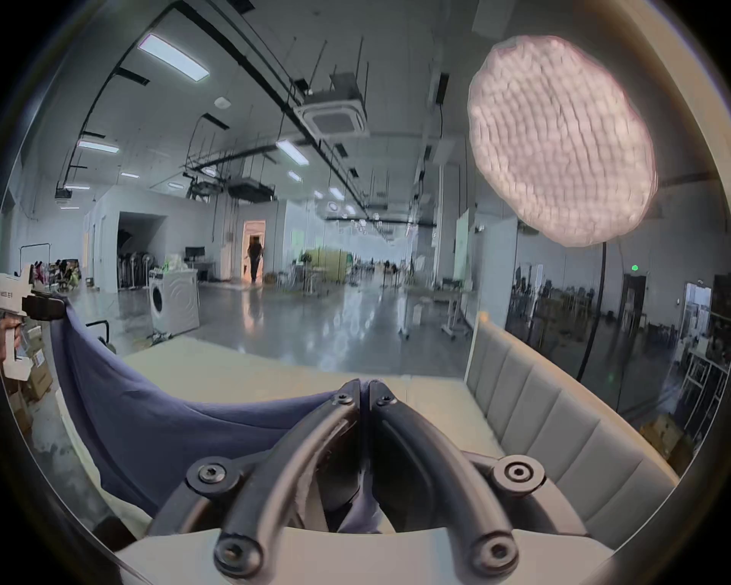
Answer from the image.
Give me the depth of point (286,322).
Answer: Roughly 11.4 ft.
Now find how far point (286,322) is from point (280,165).
Answer: About 21.5 ft.
What is the depth value of point (234,263)?
Answer: Estimated at 23.5 ft.
How far off is point (358,214) from point (458,377)?
Answer: Roughly 22.6 ft.
From point (309,364), how far is point (234,263)?
Answer: 22.6 ft
Point (280,165) and point (458,377): which is further from the camera?
Answer: It's point (280,165).
what is distance of point (358,214) to the camera
Answer: Estimated at 25.1 ft.
How far away from the viewer does point (309,364) sit?
Answer: I'd say 7.1 ft.
